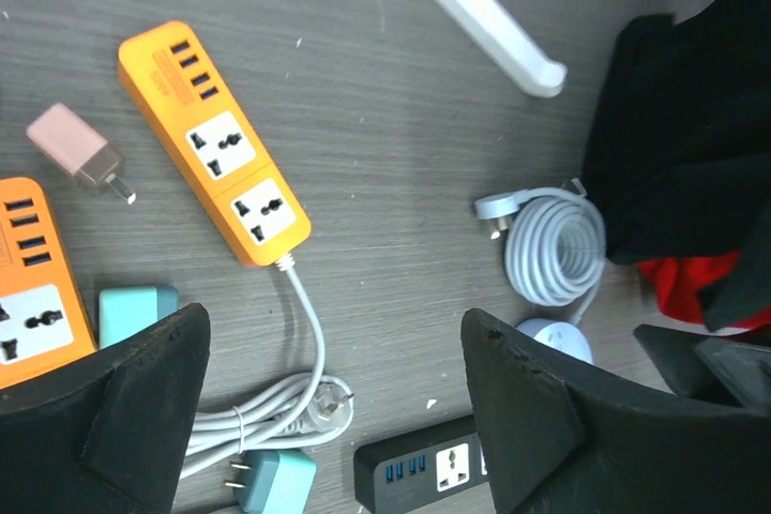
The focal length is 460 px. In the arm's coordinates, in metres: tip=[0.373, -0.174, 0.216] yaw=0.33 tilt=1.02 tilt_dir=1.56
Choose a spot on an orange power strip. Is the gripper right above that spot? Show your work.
Orange power strip: at (21, 302)
Where the gripper would land: (204, 299)
Gap right in the image ≈ -0.102 m
Gap up in the image ≈ 0.001 m
Image right, in the arm's axes = (cos(yaw), sin(yaw)) = (cos(0.33), sin(0.33)) = (0.946, 0.324)
Image up, in the arm's axes = (-sin(yaw), cos(yaw)) = (-0.324, 0.946)
Move = gap right × image right + gap up × image up = -0.102 × (0.946, 0.324) + 0.001 × (-0.324, 0.946) = (-0.097, -0.032) m
Target = tip + move = (0.373, -0.174) + (-0.097, -0.032) = (0.276, -0.206) m
Length of the move = √((-0.097)² + (-0.032)²) = 0.102 m
Lined up (within 0.02 m)? 0.102 ≥ 0.02, so no
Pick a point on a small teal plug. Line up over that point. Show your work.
Small teal plug: at (135, 307)
Where the gripper would land: (204, 299)
Gap right in the image ≈ -0.047 m
Gap up in the image ≈ -0.003 m
Image right, in the arm's axes = (cos(yaw), sin(yaw)) = (cos(0.33), sin(0.33)) = (0.946, 0.324)
Image up, in the arm's axes = (-sin(yaw), cos(yaw)) = (-0.324, 0.946)
Move = gap right × image right + gap up × image up = -0.047 × (0.946, 0.324) + (-0.003) × (-0.324, 0.946) = (-0.043, -0.018) m
Target = tip + move = (0.373, -0.174) + (-0.043, -0.018) = (0.330, -0.192) m
Length of the move = √((-0.043)² + (-0.018)²) = 0.047 m
Lined up before the move (within 0.02 m)? 0.047 ≥ 0.02, so no
